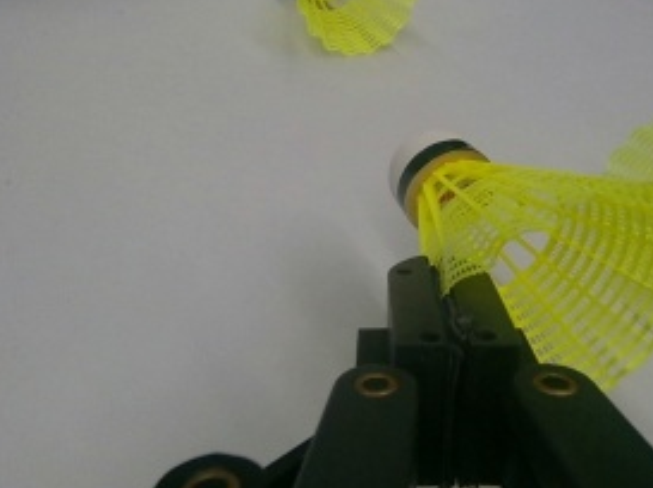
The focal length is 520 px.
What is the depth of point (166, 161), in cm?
19.6
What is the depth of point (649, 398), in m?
0.17
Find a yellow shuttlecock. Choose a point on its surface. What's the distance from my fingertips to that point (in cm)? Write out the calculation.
Where the fingertips would meet: pixel (430, 295), depth ~ 11.2 cm
Yellow shuttlecock: pixel (357, 8), depth ~ 27.4 cm
Ahead = object depth - fingertip depth = 27.4 - 11.2 = 16.2 cm
Right of the fingertips ~ -2.5 cm
Down from the fingertips ~ -14.3 cm
Straight-line distance = sqrt(ahead**2 + right**2 + down**2) = sqrt(16.2**2 + (-2.5)**2 + (-14.3)**2) = 21.8 cm
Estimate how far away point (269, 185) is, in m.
0.20
